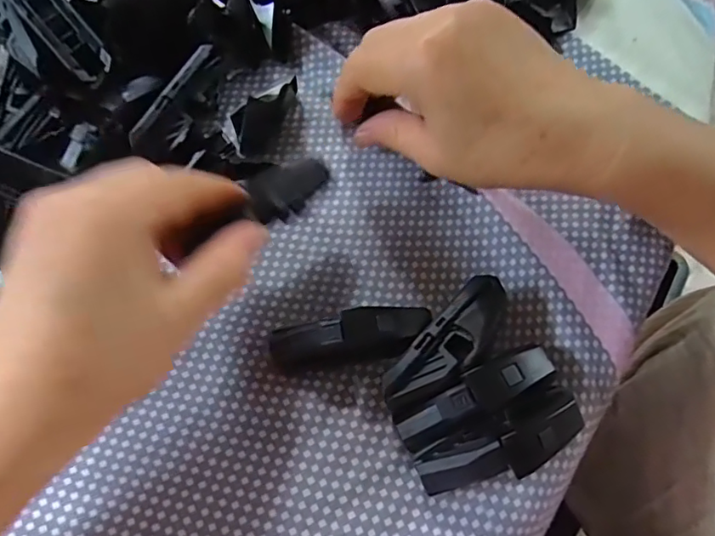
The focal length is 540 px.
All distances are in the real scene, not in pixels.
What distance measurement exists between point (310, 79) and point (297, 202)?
0.337 ft

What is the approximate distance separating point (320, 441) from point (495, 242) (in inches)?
4.90

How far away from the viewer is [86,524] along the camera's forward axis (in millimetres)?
222

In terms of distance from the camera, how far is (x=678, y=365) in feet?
1.076

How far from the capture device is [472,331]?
23.1 cm

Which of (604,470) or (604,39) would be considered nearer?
(604,39)

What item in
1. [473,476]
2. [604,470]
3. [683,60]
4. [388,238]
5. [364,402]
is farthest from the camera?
[604,470]

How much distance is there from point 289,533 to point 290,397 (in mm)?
54

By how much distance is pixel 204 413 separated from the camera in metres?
0.237

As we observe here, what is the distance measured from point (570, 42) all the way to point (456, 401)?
0.722 ft

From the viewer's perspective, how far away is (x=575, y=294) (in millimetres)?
254

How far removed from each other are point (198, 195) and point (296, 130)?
0.323ft

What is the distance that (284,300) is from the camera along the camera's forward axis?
0.848 feet

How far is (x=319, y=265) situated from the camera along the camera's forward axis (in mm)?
265

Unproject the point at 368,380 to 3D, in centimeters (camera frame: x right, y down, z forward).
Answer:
(0.5, 5.1, 24.4)

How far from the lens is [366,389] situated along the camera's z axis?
0.243 m

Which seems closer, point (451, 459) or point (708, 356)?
point (451, 459)

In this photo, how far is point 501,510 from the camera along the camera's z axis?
0.735 feet

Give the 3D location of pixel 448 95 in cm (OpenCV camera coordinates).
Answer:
(3.5, -6.6, 20.8)

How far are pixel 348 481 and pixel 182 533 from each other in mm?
71

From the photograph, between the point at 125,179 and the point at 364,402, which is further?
the point at 364,402

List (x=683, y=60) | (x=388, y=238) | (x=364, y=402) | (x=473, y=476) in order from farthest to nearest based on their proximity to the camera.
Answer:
(x=683, y=60), (x=388, y=238), (x=364, y=402), (x=473, y=476)

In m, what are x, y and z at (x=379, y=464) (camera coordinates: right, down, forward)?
(0.009, 0.084, 0.231)
